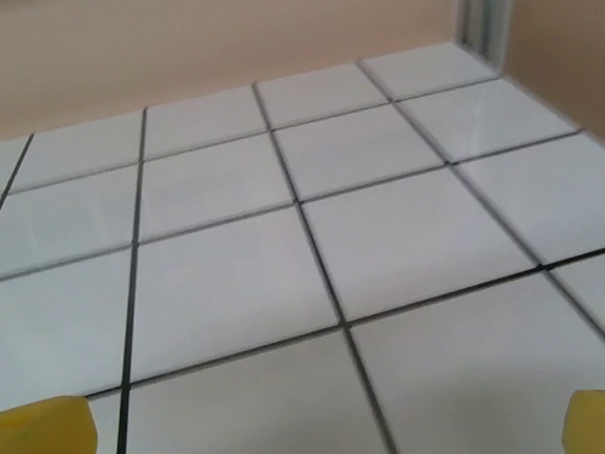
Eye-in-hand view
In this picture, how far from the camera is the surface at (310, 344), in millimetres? 210
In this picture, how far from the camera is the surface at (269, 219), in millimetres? 285
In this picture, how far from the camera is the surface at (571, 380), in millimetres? 178
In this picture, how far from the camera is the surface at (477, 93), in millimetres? 369
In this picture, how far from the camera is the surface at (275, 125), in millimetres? 376
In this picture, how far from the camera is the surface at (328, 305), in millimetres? 226
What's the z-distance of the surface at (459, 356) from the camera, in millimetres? 194
